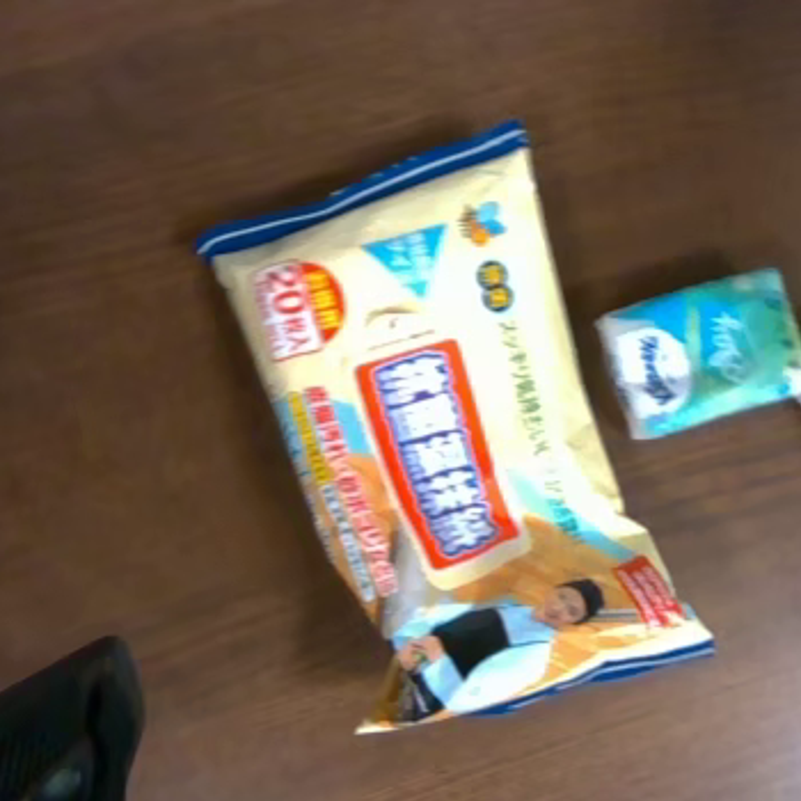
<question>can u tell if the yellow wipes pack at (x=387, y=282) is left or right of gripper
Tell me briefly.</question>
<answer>It's left for the yellow wipes pack.</answer>
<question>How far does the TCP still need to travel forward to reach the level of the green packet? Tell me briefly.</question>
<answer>The green packet: 21.0 cm.</answer>
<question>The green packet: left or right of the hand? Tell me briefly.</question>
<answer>Should be right.</answer>
